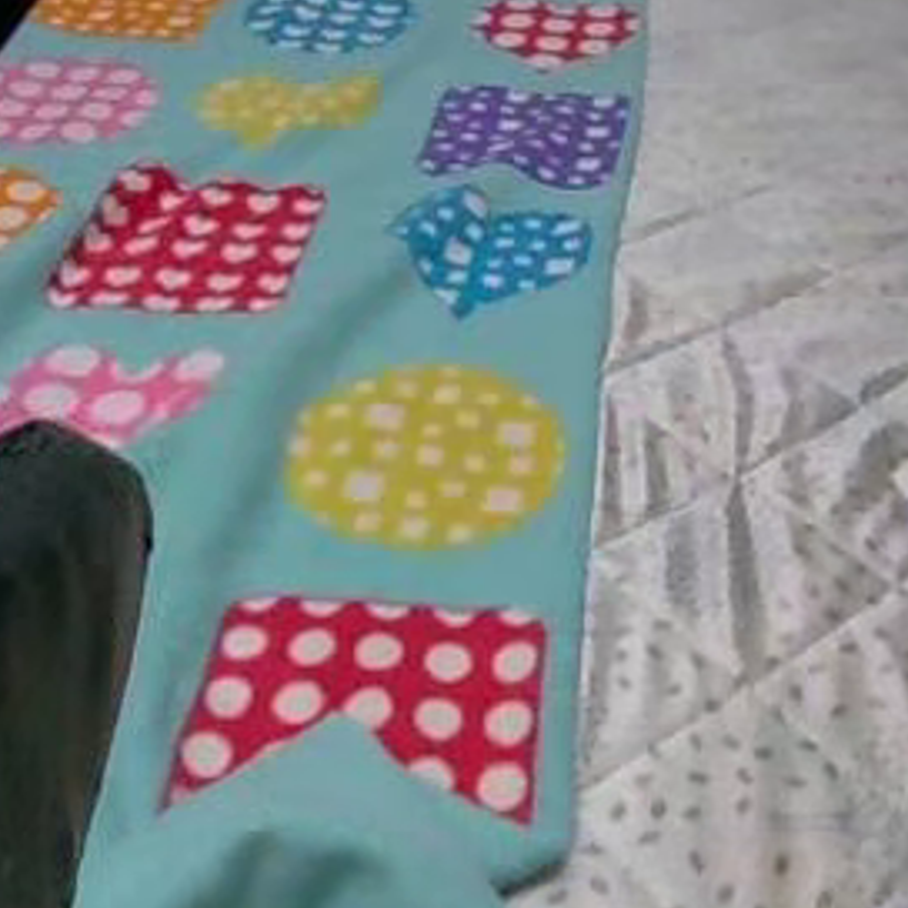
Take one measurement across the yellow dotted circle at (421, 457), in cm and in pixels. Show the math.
Actual size ≈ 13.4 cm
Edge pixels: (288, 457), (562, 457)
Apparent size = 562 - 288 = 274 px
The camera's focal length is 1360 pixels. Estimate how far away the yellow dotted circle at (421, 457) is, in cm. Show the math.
Depth = focal length × actual size / apparent size = 1360 × 13.4 / 274 = 66.5 cm
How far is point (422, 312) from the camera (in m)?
0.757
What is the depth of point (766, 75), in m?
1.035
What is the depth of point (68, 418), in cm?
67.2
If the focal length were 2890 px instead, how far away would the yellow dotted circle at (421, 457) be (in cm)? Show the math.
Depth = focal length × actual size / apparent size = 2890 × 13.4 / 274 = 141.3 cm
